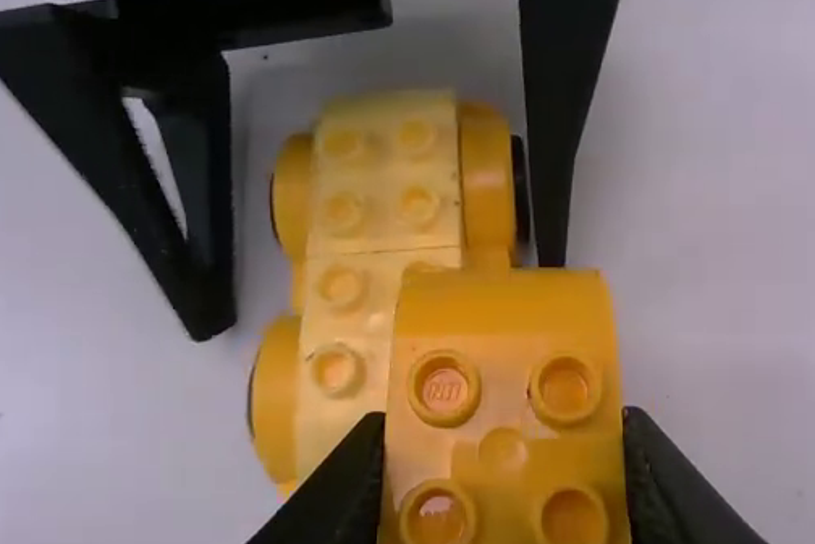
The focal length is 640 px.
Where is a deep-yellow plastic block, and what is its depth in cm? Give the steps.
Pixel: (505, 481)
Endpoints: (385, 431), (621, 431)
Span in the image = 621 - 385 = 236 px
Physical span ≈ 3.1 cm
Depth = focal length * physical span / span in the image = 640 * 3.1 / 236 = 8.4 cm
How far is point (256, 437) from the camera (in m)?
0.123
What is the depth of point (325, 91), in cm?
19.1
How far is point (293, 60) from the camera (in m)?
0.196
